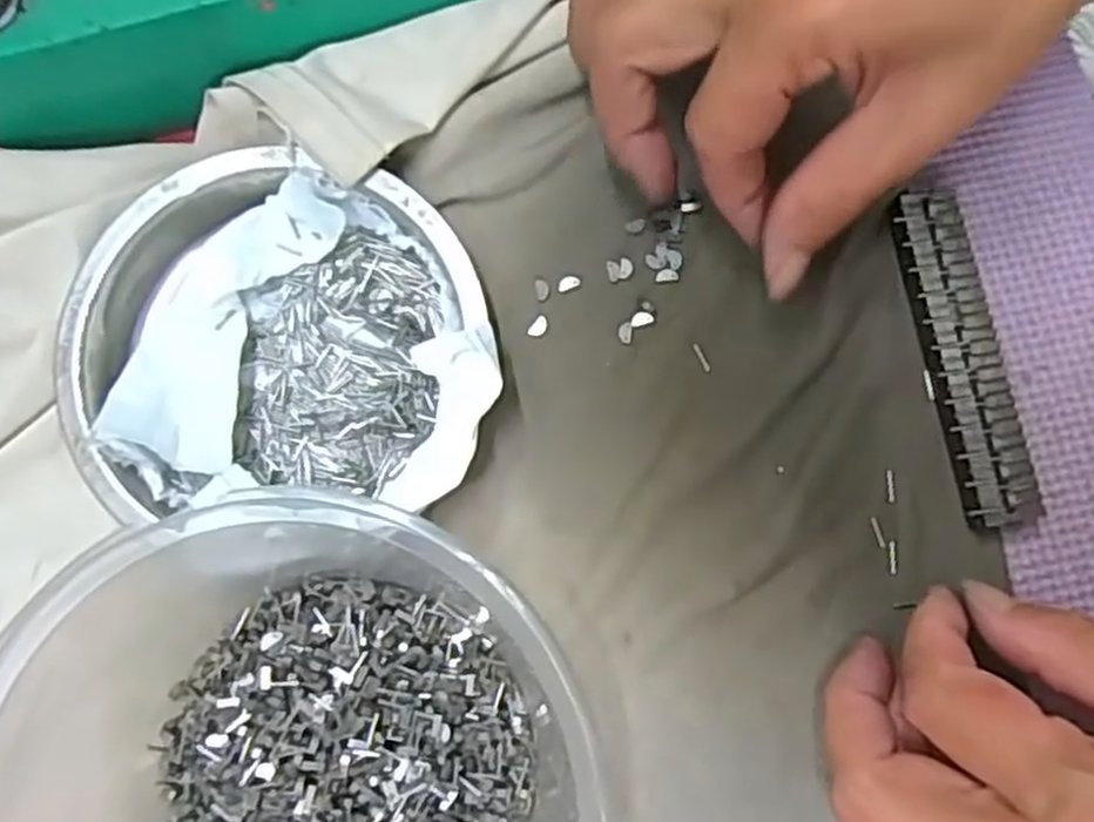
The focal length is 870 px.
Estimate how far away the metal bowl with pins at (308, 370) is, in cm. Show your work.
Opposite edges: (55, 352), (498, 352)
Actual size ≈ 13.2 cm
Apparent size = 498 − 55 = 443 px
Distance = focal length × actual size / apparent size = 870 × 13.2 / 443 = 25.9 cm
